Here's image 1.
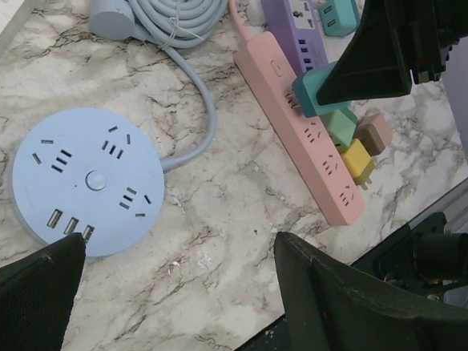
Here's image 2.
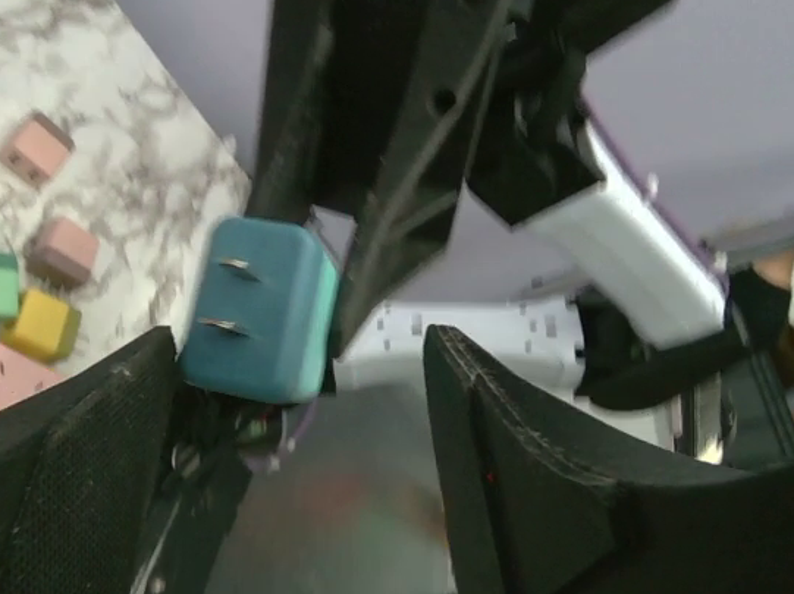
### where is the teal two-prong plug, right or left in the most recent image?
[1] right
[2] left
[2] left

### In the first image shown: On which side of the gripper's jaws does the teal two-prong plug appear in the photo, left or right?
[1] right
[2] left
[1] right

